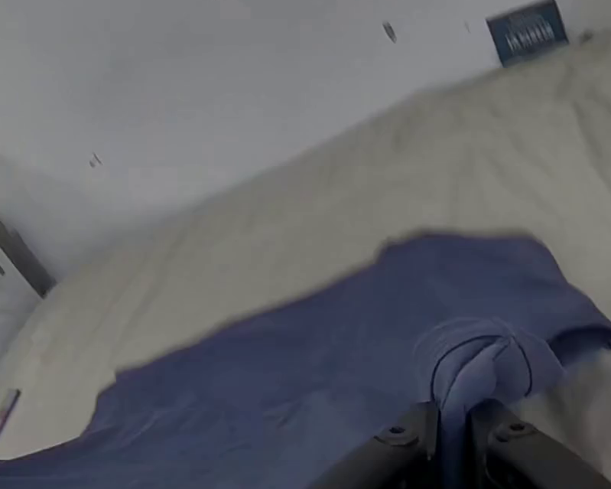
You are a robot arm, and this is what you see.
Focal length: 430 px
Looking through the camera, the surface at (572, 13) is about 79 centimeters away.
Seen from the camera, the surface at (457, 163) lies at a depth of 58 centimeters.
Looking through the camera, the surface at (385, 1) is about 89 centimeters away.
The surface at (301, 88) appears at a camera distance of 106 centimeters.
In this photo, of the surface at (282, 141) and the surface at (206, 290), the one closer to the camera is the surface at (206, 290).
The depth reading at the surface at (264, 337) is 49 centimeters.
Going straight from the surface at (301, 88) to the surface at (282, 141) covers 15 centimeters.
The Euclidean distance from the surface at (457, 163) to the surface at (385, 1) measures 54 centimeters.
